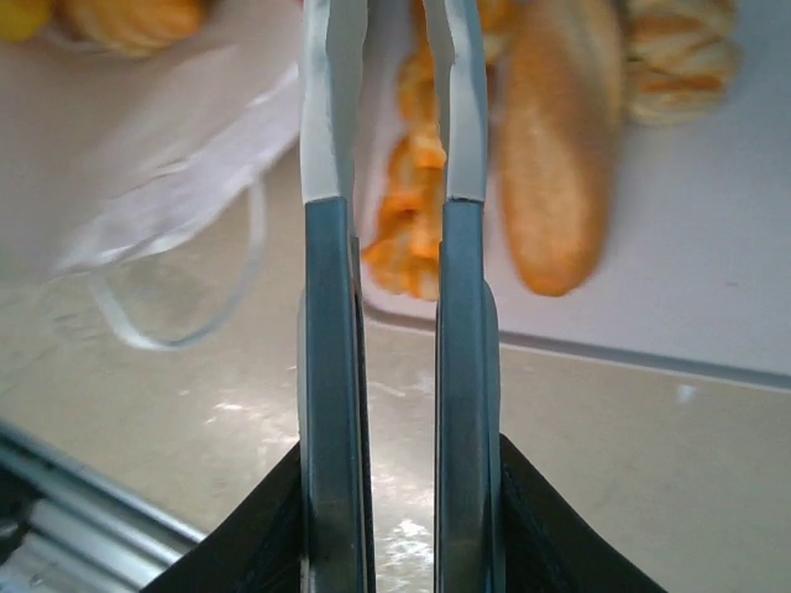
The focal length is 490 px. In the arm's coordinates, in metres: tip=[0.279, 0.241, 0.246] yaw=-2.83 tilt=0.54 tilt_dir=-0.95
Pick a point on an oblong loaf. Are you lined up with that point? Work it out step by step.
Oblong loaf: pixel (556, 161)
Where the gripper would land: (403, 458)
Error right in the picture ≈ 0.054 m
Error up in the picture ≈ 0.108 m
Picture right, in the arm's axes = (cos(yaw), sin(yaw)) = (cos(-2.83), sin(-2.83)) = (-0.952, -0.307)
Picture up, in the arm's axes = (-sin(yaw), cos(yaw)) = (0.307, -0.952)
Move = error right × picture right + error up × picture up = 0.054 × (-0.952, -0.307) + 0.108 × (0.307, -0.952) = (-0.018, -0.119) m
Target = tip + move = (0.279, 0.241) + (-0.018, -0.119) = (0.261, 0.122) m
Length of the move = √((-0.018)² + (-0.119)²) = 0.120 m
Lined up (within 0.02 m)? 0.120 ≥ 0.02, so no
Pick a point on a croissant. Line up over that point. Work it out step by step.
Croissant: pixel (408, 229)
Where the gripper would land: (403, 458)
Error right in the picture ≈ -0.035 m
Error up in the picture ≈ 0.078 m
Picture right, in the arm's axes = (cos(yaw), sin(yaw)) = (cos(-2.83), sin(-2.83)) = (-0.952, -0.307)
Picture up, in the arm's axes = (-sin(yaw), cos(yaw)) = (0.307, -0.952)
Move = error right × picture right + error up × picture up = -0.035 × (-0.952, -0.307) + 0.078 × (0.307, -0.952) = (0.057, -0.064) m
Target = tip + move = (0.279, 0.241) + (0.057, -0.064) = (0.336, 0.177) m
Length of the move = √(0.057² + (-0.064)²) = 0.086 m
Lined up to begin with (within 0.02 m)? 0.086 ≥ 0.02, so no
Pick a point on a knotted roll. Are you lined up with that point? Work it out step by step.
Knotted roll: pixel (680, 56)
Where the gripper would land: (403, 458)
Error right in the picture ≈ 0.121 m
Error up in the picture ≈ 0.164 m
Picture right, in the arm's axes = (cos(yaw), sin(yaw)) = (cos(-2.83), sin(-2.83)) = (-0.952, -0.307)
Picture up, in the arm's axes = (-sin(yaw), cos(yaw)) = (0.307, -0.952)
Move = error right × picture right + error up × picture up = 0.121 × (-0.952, -0.307) + 0.164 × (0.307, -0.952) = (-0.065, -0.193) m
Target = tip + move = (0.279, 0.241) + (-0.065, -0.193) = (0.214, 0.048) m
Length of the move = √((-0.065)² + (-0.193)²) = 0.204 m
Lined up (within 0.02 m)? 0.204 ≥ 0.02, so no
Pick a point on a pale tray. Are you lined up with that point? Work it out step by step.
Pale tray: pixel (717, 247)
Where the gripper would land: (403, 458)
Error right in the picture ≈ 0.155 m
Error up in the picture ≈ 0.063 m
Picture right, in the arm's axes = (cos(yaw), sin(yaw)) = (cos(-2.83), sin(-2.83)) = (-0.952, -0.307)
Picture up, in the arm's axes = (-sin(yaw), cos(yaw)) = (0.307, -0.952)
Move = error right × picture right + error up × picture up = 0.155 × (-0.952, -0.307) + 0.063 × (0.307, -0.952) = (-0.128, -0.108) m
Target = tip + move = (0.279, 0.241) + (-0.128, -0.108) = (0.151, 0.133) m
Length of the move = √((-0.128)² + (-0.108)²) = 0.167 m
Lined up (within 0.02 m)? 0.167 ≥ 0.02, so no
